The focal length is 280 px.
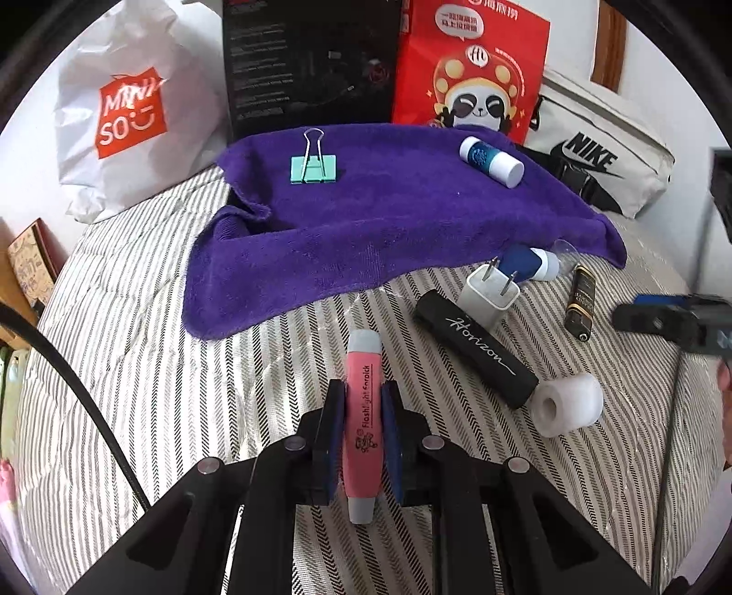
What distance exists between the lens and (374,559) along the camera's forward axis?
0.269 feet

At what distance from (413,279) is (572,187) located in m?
0.36

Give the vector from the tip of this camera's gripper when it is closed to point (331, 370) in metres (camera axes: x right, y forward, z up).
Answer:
(-0.015, 0.005, 0.009)

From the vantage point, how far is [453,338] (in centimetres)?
13.7

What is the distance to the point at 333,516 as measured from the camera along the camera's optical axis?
9.4cm

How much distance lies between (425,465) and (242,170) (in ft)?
0.77

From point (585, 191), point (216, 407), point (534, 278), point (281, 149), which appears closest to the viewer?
point (216, 407)

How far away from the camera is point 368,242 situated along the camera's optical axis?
147 millimetres

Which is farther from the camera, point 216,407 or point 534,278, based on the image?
point 534,278

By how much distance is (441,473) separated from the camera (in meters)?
0.06

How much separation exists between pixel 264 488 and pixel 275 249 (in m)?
0.11

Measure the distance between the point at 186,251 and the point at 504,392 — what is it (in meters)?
0.23

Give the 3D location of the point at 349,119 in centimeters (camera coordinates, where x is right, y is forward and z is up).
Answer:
(-1.5, 29.5, 25.4)

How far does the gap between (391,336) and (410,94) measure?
318 mm

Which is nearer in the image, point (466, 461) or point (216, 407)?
point (466, 461)

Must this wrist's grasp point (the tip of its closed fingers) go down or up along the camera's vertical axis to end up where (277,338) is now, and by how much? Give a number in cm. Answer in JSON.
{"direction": "up", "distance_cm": 2.4}

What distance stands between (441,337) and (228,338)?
115 mm

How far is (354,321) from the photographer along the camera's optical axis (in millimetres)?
153

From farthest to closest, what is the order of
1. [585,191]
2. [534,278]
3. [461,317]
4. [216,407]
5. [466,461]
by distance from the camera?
[585,191] → [534,278] → [461,317] → [216,407] → [466,461]

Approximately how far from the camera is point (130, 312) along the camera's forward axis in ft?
0.49

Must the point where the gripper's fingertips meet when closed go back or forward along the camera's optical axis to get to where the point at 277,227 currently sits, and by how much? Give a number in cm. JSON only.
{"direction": "forward", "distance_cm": 5.9}

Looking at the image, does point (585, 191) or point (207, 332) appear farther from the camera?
point (585, 191)

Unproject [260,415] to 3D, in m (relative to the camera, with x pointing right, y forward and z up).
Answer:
(-0.047, 0.119, -0.045)

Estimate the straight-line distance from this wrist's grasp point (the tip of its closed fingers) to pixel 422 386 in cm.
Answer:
3.0

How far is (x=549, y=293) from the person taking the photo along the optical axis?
0.17 metres

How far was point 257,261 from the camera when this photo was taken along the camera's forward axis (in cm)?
13.6

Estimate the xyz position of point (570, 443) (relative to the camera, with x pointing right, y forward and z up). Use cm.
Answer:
(11.3, 10.9, -6.8)
